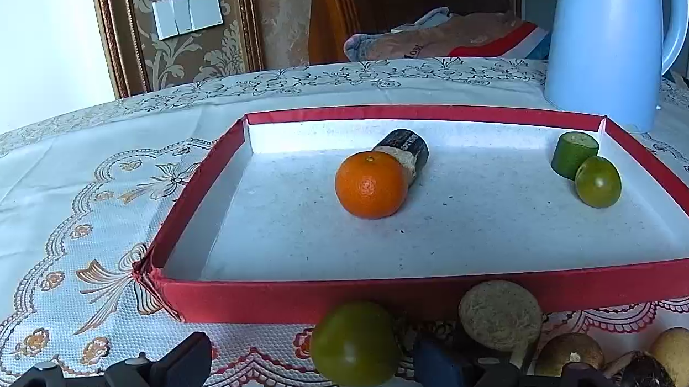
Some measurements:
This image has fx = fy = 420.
The scene depth at the pale blue kettle is 30.4 cm.
The scene depth at the orange mandarin is 22.8 cm.
The scene depth at the green fruit is 14.1 cm.
The scene depth at the red-walled tray is 15.9 cm.
The width of the orange mandarin is 4.3 cm.
